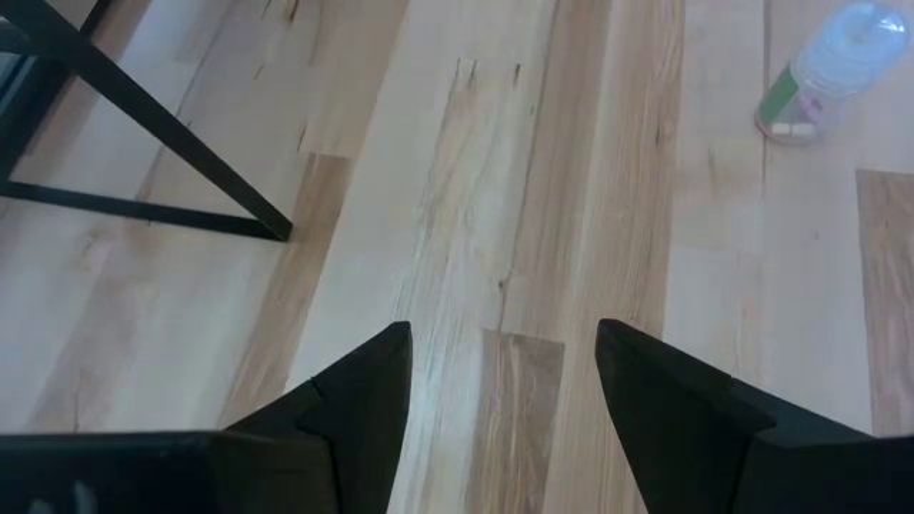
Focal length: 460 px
### In which direction and by how much should the end effector translate sideways to align with the bottle at pixel <859, 44> (cm)?
15.6 cm right.

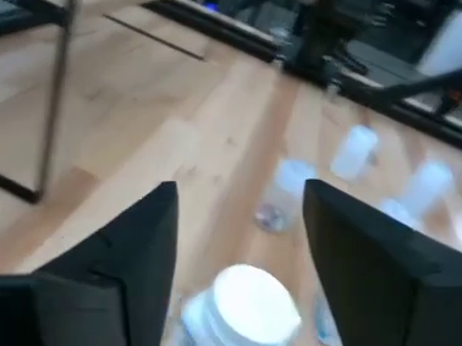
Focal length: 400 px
### In which direction and by how much should the end effector translate sideways to align with the white cap at pixel <253, 313> (cm)?
1.1 cm right.

